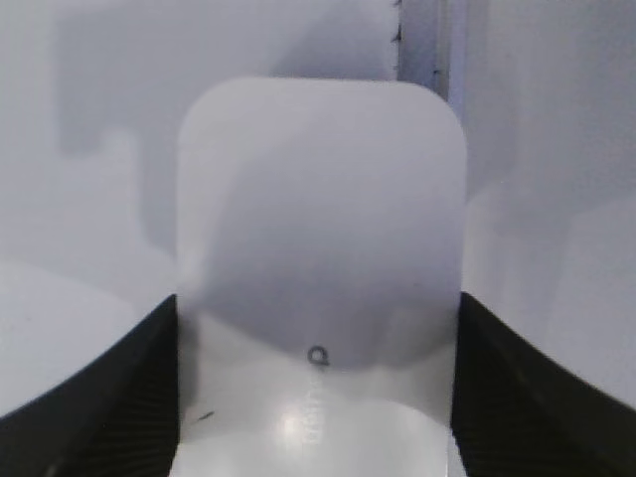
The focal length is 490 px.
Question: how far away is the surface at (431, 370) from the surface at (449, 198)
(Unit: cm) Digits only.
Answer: 3.7

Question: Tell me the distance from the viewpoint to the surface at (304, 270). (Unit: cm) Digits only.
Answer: 10.3

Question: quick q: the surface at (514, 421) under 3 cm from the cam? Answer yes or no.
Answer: No.

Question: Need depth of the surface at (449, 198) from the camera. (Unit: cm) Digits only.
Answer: 10.3

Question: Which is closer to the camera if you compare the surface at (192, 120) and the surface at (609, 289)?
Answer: surface at (192, 120)

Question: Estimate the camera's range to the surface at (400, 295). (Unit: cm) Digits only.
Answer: 10.4

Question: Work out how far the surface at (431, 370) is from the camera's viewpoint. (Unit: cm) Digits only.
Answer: 10.6

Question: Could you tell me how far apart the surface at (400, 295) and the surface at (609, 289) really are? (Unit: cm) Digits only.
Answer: 9.3

